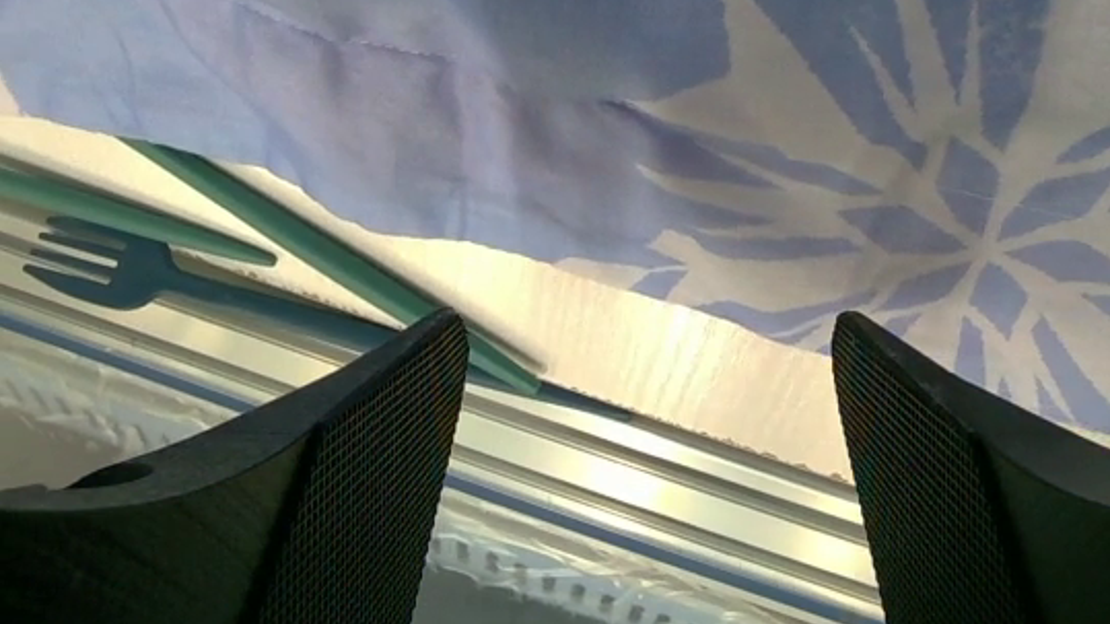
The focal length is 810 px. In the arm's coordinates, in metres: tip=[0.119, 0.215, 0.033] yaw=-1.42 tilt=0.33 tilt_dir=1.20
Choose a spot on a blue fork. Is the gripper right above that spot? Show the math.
Blue fork: at (132, 270)
Spot straight below the gripper: (678, 245)
Error right in the picture ≈ -0.158 m
Error up in the picture ≈ -0.047 m
Picture right, in the arm's axes = (cos(yaw), sin(yaw)) = (cos(-1.42), sin(-1.42)) = (0.150, -0.989)
Picture up, in the arm's axes = (-sin(yaw), cos(yaw)) = (0.989, 0.150)
Move = error right × picture right + error up × picture up = -0.158 × (0.150, -0.989) + (-0.047) × (0.989, 0.150) = (-0.070, 0.149) m
Goal = tip + move = (0.119, 0.215) + (-0.070, 0.149) = (0.049, 0.364) m
Distance to move = √((-0.070)² + 0.149²) = 0.165 m
Lined up (within 0.02 m)? 0.165 ≥ 0.02, so no
